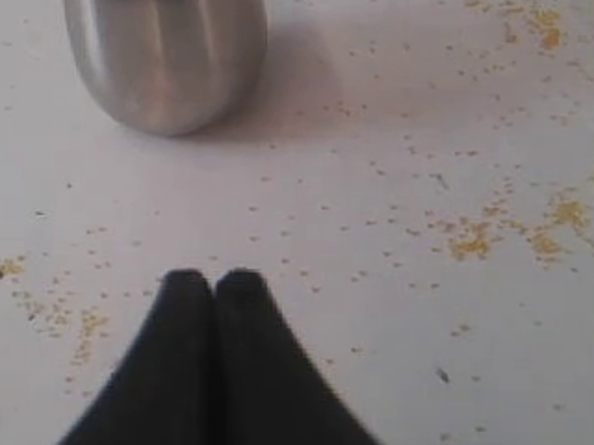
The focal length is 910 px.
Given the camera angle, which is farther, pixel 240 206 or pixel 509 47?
pixel 509 47

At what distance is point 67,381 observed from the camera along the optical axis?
0.283 meters

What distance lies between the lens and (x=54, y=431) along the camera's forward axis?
0.273m

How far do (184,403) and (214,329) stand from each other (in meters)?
0.015

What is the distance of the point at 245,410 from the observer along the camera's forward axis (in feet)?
0.285

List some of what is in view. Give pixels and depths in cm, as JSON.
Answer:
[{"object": "steel cup", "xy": [162, 6], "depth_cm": 29.4}]

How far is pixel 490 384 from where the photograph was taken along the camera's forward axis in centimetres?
27.7

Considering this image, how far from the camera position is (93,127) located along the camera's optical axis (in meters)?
0.354

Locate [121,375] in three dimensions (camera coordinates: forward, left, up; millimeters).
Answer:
(91, 17, -15)

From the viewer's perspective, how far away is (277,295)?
0.298 metres

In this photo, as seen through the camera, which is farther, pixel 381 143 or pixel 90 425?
pixel 381 143

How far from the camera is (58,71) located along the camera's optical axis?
0.378 meters

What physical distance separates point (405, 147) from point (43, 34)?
0.172m

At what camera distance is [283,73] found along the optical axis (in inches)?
14.59

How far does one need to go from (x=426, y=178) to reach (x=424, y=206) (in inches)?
0.51

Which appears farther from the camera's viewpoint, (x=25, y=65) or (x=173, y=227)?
(x=25, y=65)

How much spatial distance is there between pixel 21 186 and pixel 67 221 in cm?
2.8

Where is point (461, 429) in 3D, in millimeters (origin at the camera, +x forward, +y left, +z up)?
(269, -44, -56)
